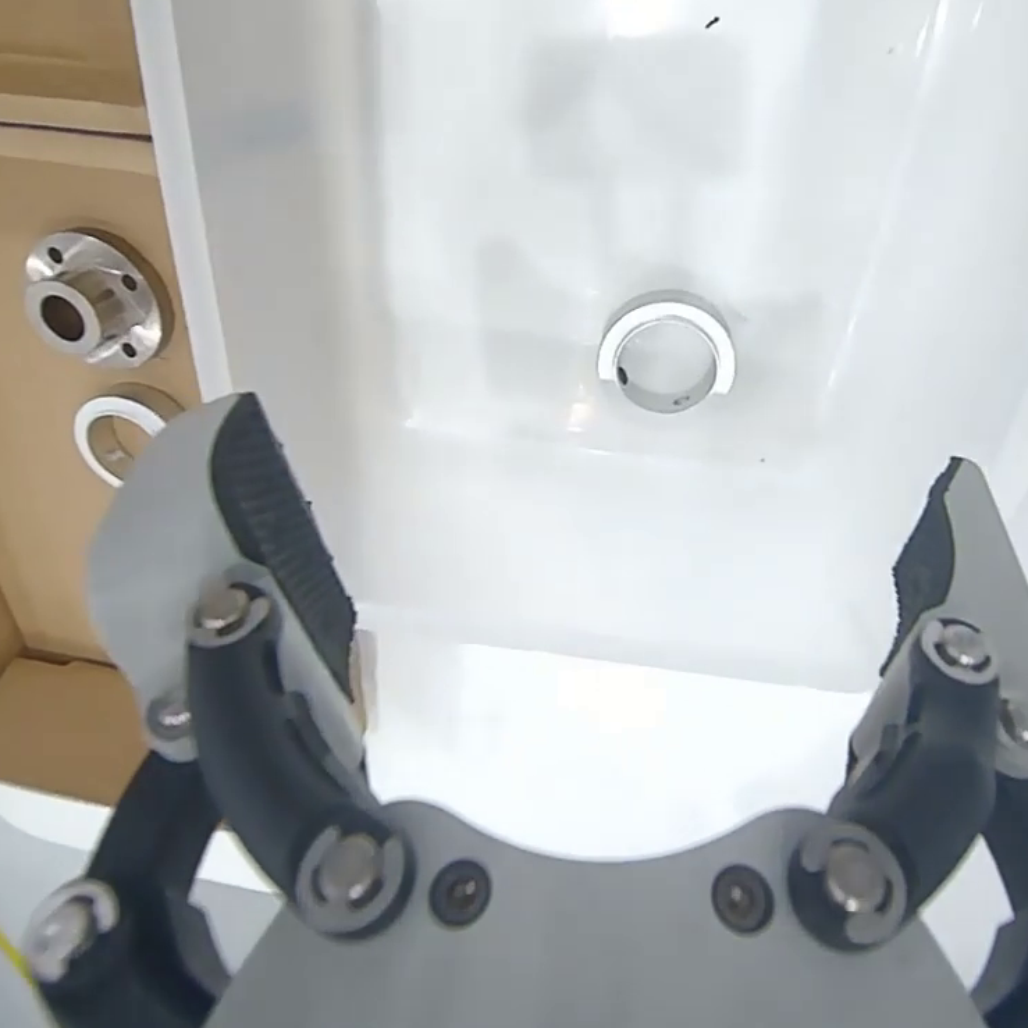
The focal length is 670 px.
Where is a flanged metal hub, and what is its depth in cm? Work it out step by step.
Location: (88, 292)
Edge pixels: (99, 230), (99, 365)
Span in pixels = 365 - 230 = 135 px
Physical span: about 5.1 cm
Depth = focal length * physical span / span in pixels = 670 * 5.1 / 135 = 25.3 cm
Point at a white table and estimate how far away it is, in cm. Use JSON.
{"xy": [586, 750], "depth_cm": 37.6}
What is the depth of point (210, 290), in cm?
15.4
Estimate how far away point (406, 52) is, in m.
0.207
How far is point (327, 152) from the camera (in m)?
0.218
